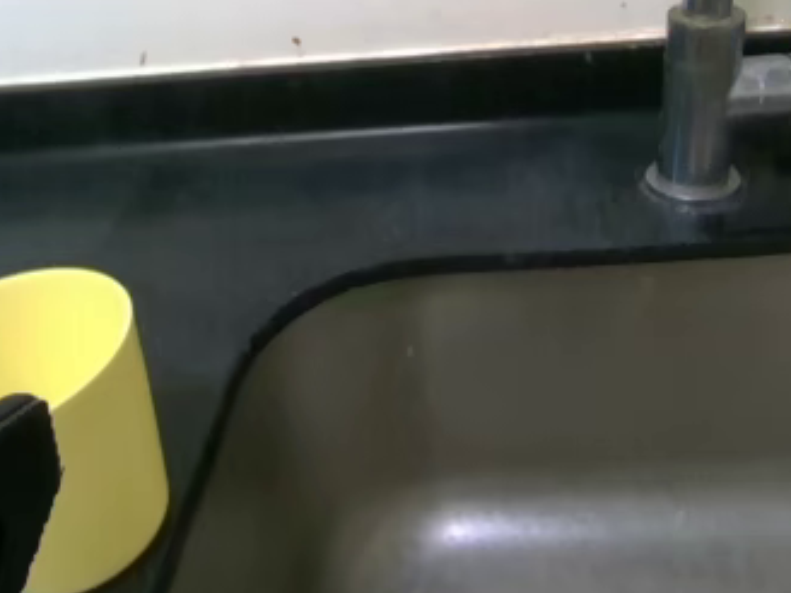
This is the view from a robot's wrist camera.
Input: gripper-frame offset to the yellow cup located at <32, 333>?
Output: 138 mm to the left, then 93 mm down, then 135 mm forward
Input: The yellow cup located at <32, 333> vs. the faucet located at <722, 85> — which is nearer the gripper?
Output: the yellow cup
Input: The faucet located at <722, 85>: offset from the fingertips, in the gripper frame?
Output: 133 mm to the right, then 65 mm down, then 294 mm forward
